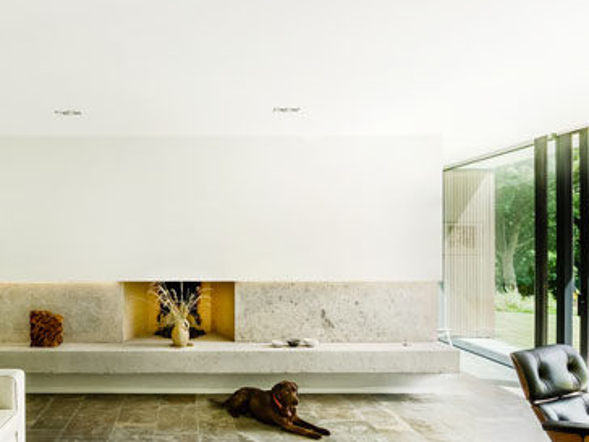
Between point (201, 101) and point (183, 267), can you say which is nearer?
point (201, 101)

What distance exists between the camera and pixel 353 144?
5.87 metres

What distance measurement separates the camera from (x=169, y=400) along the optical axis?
16.3 ft

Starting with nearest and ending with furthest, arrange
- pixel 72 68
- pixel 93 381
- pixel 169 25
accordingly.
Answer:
pixel 169 25, pixel 72 68, pixel 93 381

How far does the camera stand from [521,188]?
6.38 m

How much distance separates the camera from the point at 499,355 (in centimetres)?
671

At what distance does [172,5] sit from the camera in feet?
8.05

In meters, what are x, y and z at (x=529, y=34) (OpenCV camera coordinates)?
(1.18, -0.98, 3.21)

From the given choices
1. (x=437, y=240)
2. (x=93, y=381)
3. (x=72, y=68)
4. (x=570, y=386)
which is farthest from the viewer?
(x=437, y=240)

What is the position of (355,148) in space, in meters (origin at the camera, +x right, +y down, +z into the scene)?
(0.55, -0.76, 5.87)

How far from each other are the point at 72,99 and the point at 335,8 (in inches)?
87.0

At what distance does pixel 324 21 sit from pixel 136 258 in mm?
3371

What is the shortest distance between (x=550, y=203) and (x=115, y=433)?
4745mm

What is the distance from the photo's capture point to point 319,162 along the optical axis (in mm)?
5781

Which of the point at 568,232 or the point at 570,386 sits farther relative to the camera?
the point at 568,232

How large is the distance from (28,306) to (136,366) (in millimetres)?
1399

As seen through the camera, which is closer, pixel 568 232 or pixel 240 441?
pixel 240 441

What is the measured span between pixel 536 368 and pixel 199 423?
249 cm

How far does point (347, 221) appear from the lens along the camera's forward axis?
5842 millimetres

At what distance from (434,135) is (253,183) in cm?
192

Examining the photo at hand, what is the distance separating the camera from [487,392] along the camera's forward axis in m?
5.93

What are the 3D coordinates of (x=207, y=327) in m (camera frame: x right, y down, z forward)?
(-1.06, 1.27, 6.07)

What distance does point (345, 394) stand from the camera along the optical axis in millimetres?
5533
